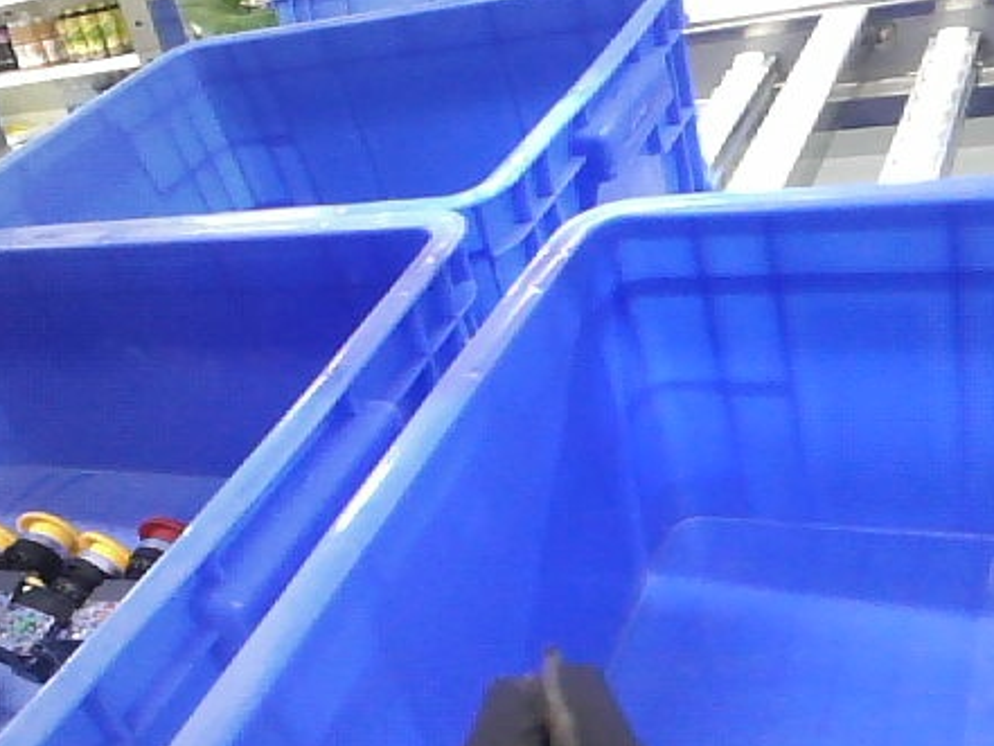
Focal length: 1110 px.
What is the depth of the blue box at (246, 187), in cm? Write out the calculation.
True size ≈ 46.0 cm
Opposite edges: (4, 227), (693, 114)
Apparent size = √((693 − 4)² + (227 − 114)²) = 698 px
Depth = focal length × true size ÷ apparent size = 1110 × 46.0 ÷ 698 = 73.2 cm
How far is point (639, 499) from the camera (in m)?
0.489
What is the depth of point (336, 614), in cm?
30.0
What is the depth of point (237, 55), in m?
0.852
